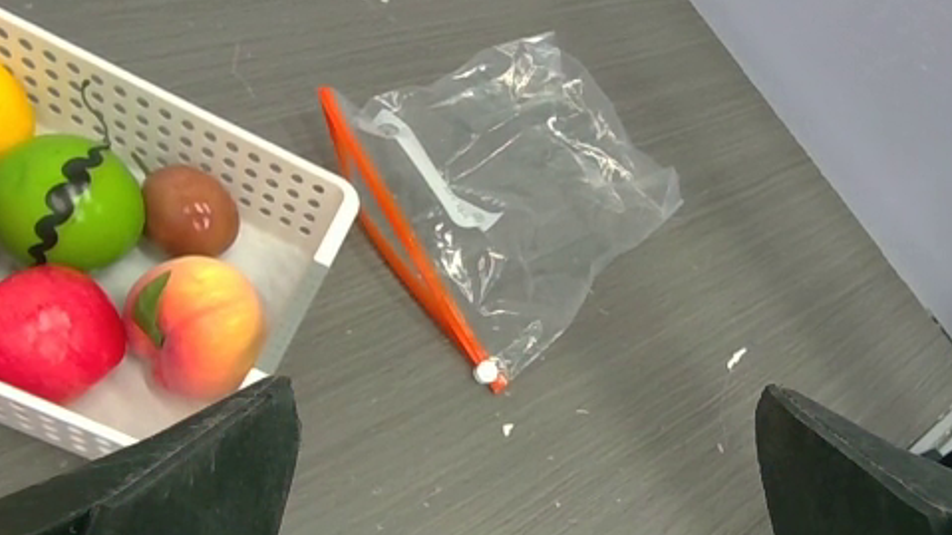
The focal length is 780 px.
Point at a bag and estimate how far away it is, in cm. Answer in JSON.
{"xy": [499, 174], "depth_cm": 62.8}
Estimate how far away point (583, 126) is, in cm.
67.8
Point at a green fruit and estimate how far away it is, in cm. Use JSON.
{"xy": [62, 197], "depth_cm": 42.0}
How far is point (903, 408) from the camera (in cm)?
74.5
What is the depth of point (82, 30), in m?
0.572
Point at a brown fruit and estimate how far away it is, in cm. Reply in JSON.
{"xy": [193, 217], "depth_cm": 48.1}
